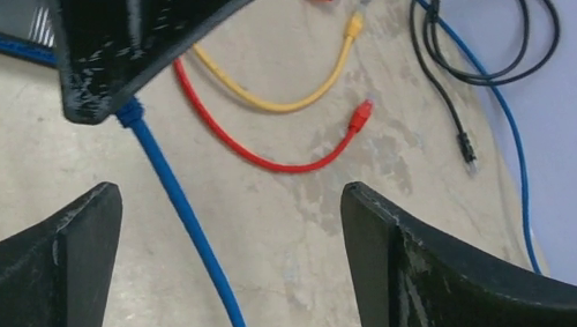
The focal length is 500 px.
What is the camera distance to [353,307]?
0.400 metres

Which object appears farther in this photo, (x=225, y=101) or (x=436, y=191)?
(x=436, y=191)

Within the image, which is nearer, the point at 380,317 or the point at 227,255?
the point at 380,317

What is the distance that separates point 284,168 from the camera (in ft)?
1.272

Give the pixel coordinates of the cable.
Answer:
[196, 237]

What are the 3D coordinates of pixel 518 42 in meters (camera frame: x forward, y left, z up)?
(0.566, -0.249, 0.133)

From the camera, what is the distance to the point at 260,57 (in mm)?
409

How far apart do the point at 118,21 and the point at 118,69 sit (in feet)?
0.051

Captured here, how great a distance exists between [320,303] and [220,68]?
191 mm

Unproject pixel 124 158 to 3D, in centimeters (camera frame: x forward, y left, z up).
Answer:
(31.2, 10.6, 0.3)

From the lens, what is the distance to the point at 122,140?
0.315 m

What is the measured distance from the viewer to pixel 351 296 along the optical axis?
40.2 cm

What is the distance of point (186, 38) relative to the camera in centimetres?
14.0

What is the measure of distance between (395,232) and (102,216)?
0.228ft

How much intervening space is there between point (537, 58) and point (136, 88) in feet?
1.708

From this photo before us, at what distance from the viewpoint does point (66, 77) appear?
146 mm

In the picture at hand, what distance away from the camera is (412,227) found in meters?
0.108

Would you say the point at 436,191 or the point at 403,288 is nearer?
the point at 403,288
